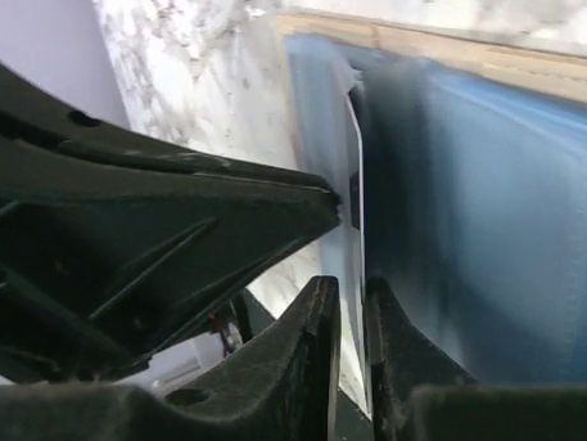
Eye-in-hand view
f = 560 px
The surface at column 490, row 351 and the surface at column 43, row 194: which of them is farther from the lens?
[A] the surface at column 43, row 194
[B] the surface at column 490, row 351
A
What's the z-distance of the surface at column 77, row 370 from the camera?
[A] 185 mm
[B] 119 mm
A
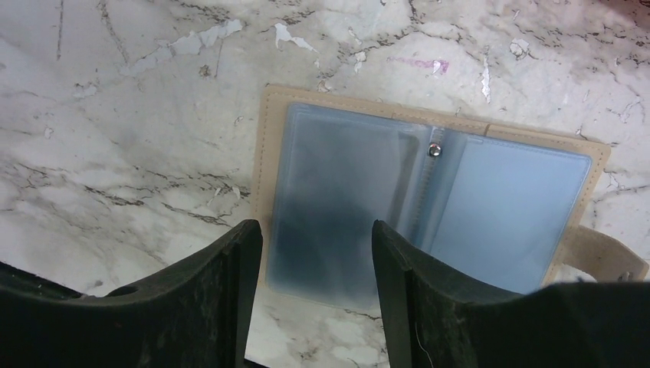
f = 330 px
What's the z-distance of the surface at column 505, row 76 from the camera?
[A] 144 mm
[B] 275 mm
A
